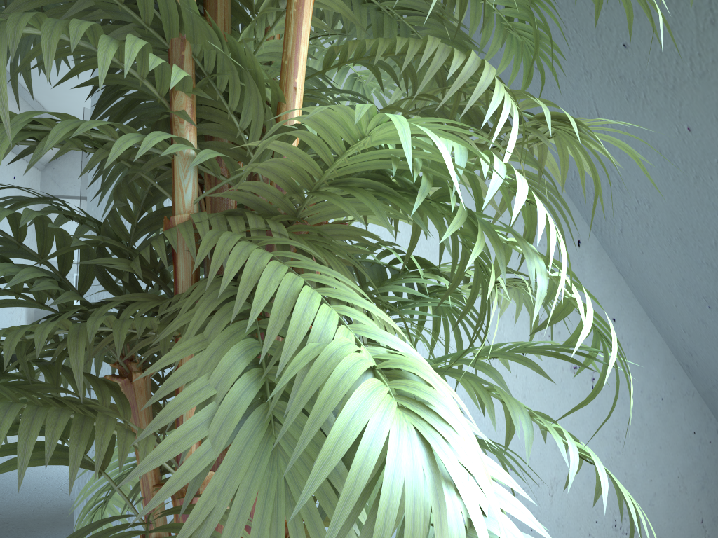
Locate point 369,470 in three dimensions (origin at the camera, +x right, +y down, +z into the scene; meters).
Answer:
(0.00, 0.09, 0.28)

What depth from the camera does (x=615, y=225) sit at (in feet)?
5.77

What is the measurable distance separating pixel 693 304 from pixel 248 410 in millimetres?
1622

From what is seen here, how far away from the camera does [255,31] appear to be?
2.25 feet

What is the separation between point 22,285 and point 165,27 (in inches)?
10.6

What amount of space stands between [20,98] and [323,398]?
161cm

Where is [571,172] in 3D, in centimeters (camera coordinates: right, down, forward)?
(61, -28, 178)

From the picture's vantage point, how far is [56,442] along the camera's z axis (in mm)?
400

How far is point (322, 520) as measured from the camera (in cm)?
34

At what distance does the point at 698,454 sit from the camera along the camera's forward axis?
1914 mm

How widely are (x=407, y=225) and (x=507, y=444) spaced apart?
43.8 inches

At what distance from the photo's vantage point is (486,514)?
0.34 m

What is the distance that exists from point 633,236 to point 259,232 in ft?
4.82

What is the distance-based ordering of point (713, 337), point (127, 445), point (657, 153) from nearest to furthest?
1. point (127, 445)
2. point (657, 153)
3. point (713, 337)

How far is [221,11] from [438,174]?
32 cm

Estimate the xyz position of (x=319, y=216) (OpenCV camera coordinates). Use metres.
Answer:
(-0.04, -0.05, 0.58)

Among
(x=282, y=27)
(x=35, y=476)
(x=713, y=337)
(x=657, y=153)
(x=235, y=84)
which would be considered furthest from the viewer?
(x=713, y=337)

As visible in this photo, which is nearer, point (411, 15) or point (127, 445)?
point (127, 445)

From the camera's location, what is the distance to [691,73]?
1231 millimetres

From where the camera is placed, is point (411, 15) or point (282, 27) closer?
point (282, 27)

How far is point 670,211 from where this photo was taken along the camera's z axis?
153cm

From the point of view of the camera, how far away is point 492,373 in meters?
0.59
